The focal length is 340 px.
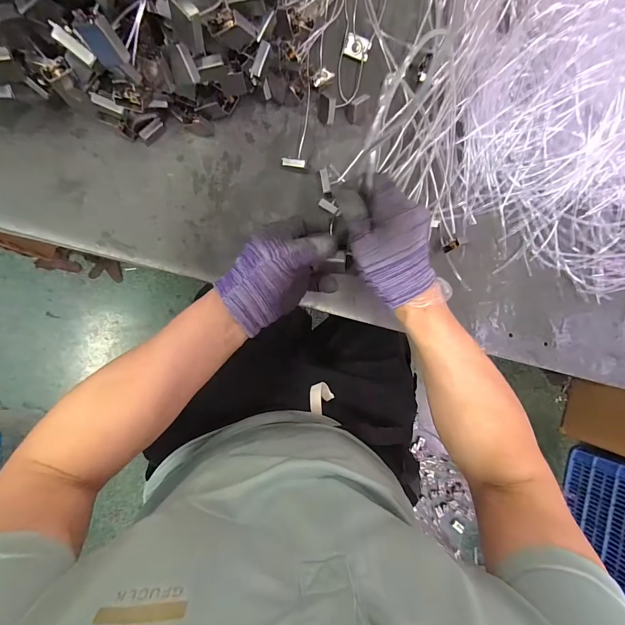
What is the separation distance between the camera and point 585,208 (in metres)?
0.506

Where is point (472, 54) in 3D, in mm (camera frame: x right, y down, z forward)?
(220, -355, 466)

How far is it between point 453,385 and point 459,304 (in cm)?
23.3

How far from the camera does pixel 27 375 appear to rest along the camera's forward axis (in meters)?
1.094

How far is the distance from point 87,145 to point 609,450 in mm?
1685

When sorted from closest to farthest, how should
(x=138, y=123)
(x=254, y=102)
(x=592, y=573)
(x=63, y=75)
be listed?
(x=592, y=573)
(x=63, y=75)
(x=138, y=123)
(x=254, y=102)

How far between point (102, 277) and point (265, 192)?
0.905 meters

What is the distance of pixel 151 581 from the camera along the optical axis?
183 millimetres

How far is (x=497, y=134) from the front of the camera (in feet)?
1.549

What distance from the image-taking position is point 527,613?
215mm

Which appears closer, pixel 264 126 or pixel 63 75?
pixel 63 75

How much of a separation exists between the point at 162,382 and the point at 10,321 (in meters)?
1.160

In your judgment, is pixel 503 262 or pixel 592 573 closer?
pixel 592 573

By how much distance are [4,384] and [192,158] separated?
111.1 centimetres

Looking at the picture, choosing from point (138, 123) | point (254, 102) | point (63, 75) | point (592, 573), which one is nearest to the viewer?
point (592, 573)

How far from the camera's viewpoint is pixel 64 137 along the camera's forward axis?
17.35 inches

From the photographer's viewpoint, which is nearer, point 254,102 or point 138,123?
point 138,123

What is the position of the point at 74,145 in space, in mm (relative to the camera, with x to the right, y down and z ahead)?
(-311, -218, 442)

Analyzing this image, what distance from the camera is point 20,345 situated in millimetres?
1097

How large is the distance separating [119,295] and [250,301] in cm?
104.3

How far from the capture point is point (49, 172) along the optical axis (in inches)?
17.25

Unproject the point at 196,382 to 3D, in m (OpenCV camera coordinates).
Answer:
(-0.107, 0.065, 0.313)

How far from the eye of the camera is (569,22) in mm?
447
